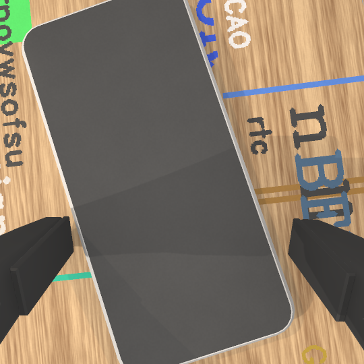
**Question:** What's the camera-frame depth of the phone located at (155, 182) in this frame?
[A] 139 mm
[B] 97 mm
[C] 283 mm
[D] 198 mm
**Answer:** B

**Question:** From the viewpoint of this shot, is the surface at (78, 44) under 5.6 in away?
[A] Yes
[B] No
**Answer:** A

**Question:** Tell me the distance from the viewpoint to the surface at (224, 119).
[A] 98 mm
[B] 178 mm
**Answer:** A

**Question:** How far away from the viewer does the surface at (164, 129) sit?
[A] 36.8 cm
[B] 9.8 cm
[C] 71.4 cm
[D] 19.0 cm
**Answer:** B

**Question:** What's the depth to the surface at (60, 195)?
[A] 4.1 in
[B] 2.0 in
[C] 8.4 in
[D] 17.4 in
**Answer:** A

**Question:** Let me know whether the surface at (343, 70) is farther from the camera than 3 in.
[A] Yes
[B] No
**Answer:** A

